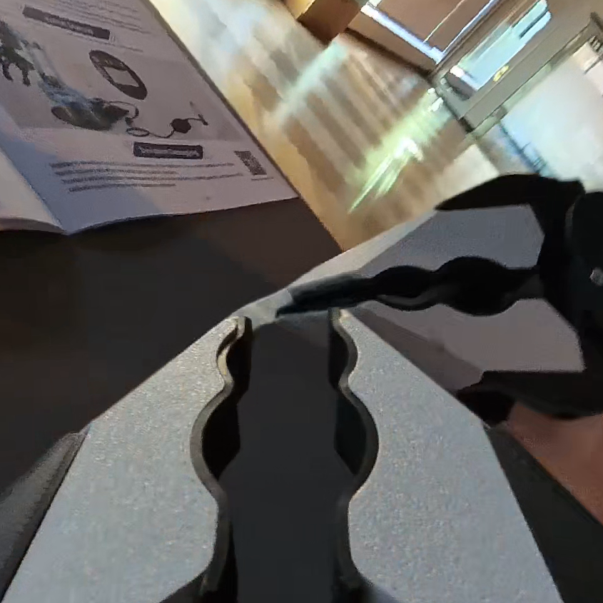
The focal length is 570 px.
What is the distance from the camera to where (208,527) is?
7.4cm

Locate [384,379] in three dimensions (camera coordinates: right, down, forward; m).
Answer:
(0.015, 0.016, 0.106)

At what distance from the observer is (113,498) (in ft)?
0.259

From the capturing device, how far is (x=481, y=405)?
0.211 metres

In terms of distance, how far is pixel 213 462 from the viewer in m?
0.098

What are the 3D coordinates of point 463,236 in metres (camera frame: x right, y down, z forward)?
(0.053, -0.019, 0.194)

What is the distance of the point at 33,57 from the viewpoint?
11.19 inches

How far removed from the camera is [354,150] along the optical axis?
4775 mm

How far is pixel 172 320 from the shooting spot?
238mm

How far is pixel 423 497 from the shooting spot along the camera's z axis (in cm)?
8.0

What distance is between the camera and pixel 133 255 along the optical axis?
24.8cm
